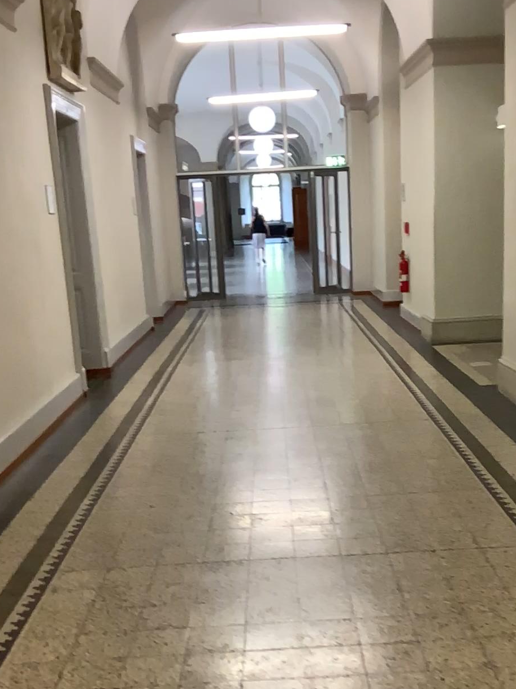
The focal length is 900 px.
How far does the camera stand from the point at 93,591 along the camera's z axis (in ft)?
11.8

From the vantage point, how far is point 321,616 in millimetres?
3244

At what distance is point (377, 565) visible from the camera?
12.1 ft

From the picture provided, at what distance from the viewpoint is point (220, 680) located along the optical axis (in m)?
2.83

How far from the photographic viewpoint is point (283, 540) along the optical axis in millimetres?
4041

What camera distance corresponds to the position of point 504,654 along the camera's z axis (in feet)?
9.41
